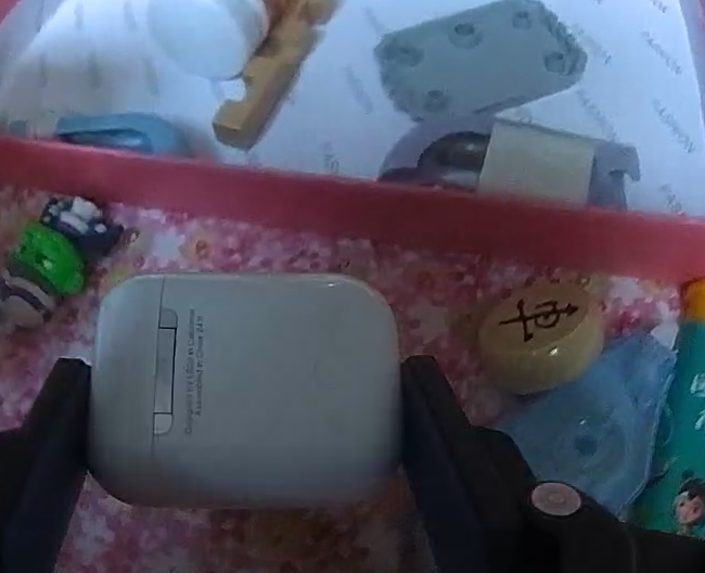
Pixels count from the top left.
- Depth-wise, which is further back, the point at (322, 425) or the point at (595, 345)?
- The point at (595, 345).
- Depth-wise, which is further back, the point at (703, 409) or the point at (151, 196)?
- The point at (151, 196).
- Depth-wise, which is further back, the point at (637, 518) or the point at (71, 32)?
- The point at (71, 32).
